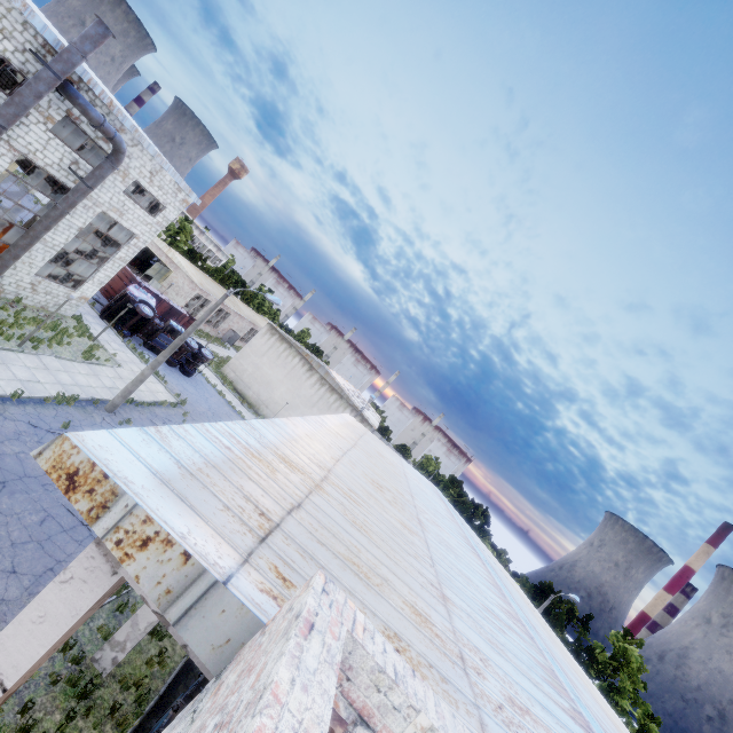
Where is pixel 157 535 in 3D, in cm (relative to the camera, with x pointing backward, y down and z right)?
(-259, 119, -147)

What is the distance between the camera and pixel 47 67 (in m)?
13.6

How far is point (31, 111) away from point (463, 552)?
2310cm

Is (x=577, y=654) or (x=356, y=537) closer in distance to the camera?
(x=356, y=537)

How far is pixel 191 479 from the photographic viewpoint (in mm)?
3408

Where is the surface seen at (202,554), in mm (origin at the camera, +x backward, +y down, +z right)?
(-2631, 1352, -1180)

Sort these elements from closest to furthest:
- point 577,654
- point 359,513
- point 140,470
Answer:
point 140,470 → point 359,513 → point 577,654

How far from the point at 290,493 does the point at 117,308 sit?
1152 inches

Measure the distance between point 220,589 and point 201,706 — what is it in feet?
1.94

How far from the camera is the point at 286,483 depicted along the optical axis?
504 centimetres

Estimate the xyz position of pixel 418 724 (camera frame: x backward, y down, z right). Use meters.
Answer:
(-2.08, 2.03, 0.30)

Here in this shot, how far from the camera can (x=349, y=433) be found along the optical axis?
14992 millimetres

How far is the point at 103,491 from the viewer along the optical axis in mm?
2643

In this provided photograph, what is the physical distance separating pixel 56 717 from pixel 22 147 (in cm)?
2029

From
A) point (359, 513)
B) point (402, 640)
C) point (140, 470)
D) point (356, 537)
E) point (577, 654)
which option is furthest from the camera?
point (577, 654)

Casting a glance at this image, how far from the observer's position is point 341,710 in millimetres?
2109

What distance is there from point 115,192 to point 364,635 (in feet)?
82.5

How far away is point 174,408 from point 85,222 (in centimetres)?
1213

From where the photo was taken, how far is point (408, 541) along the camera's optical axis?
22.8 ft

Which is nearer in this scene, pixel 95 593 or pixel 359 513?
pixel 95 593

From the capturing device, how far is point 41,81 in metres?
13.7

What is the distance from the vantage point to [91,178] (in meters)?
17.5

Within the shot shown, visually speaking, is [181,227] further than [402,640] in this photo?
Yes
